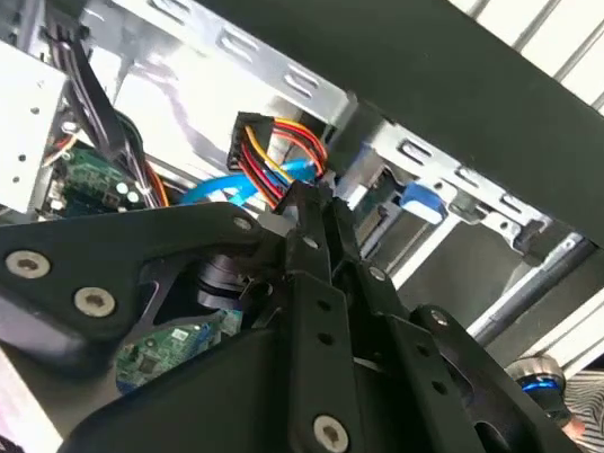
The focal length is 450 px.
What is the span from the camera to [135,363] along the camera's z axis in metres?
0.42

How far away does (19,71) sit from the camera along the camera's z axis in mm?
143

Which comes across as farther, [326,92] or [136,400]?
[326,92]

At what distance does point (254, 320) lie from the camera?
0.11 m

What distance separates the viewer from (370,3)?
5.08 inches

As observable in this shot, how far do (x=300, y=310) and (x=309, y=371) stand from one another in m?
0.02

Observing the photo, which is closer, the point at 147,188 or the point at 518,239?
the point at 518,239

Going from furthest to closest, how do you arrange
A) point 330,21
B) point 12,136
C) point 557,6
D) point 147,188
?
point 557,6 → point 147,188 → point 12,136 → point 330,21

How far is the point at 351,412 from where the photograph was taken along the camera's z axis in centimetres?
6.8

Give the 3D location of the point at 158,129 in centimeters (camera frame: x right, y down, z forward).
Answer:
(-10.4, -7.0, 32.2)

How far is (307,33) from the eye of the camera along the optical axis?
132 millimetres

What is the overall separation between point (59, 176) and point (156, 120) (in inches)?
3.15

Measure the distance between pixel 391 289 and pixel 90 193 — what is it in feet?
0.90

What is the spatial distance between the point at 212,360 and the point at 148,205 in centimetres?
21.6

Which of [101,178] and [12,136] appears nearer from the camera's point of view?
[12,136]

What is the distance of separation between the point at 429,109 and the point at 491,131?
0.02m

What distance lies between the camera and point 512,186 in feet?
0.53

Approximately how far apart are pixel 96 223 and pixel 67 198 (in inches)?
10.51

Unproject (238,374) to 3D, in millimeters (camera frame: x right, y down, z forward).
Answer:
(-11, 25, 74)

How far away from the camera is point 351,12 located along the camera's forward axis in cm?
13.0

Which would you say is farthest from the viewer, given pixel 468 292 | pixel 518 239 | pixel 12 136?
pixel 468 292

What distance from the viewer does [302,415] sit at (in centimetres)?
6.3

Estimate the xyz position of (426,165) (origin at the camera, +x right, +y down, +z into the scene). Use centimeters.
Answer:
(4.4, -2.2, 16.0)
